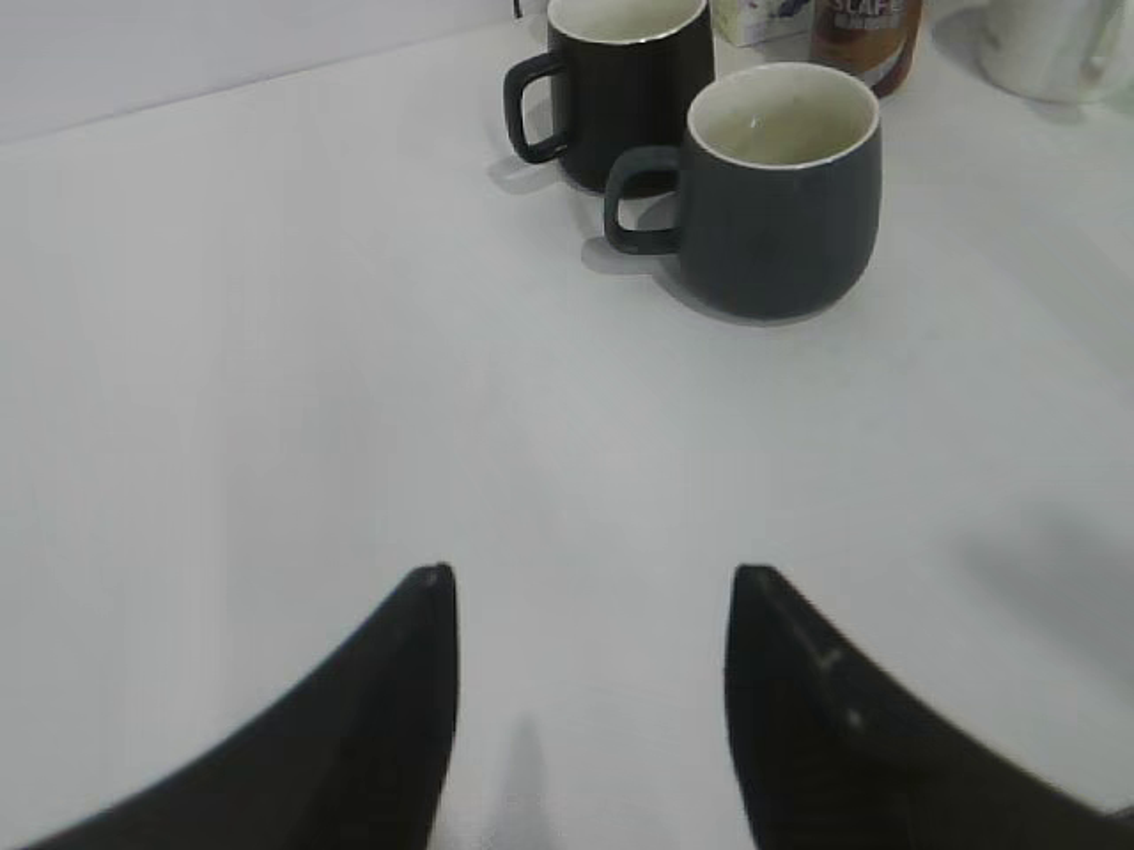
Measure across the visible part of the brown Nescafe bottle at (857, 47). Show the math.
Real size ≈ 5.4 cm
Edge pixels: (812, 47), (913, 47)
Size in the image = 913 - 812 = 101 px
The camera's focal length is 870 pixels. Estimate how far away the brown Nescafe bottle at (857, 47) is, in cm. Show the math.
Distance = focal length * real size / size in the image = 870 * 5.4 / 101 = 46.5 cm
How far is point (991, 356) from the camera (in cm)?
36.3
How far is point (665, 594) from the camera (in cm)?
30.8
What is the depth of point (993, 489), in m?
0.321
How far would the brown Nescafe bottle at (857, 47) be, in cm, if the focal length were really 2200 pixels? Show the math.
Distance = focal length * real size / size in the image = 2200 * 5.4 / 101 = 117.6 cm
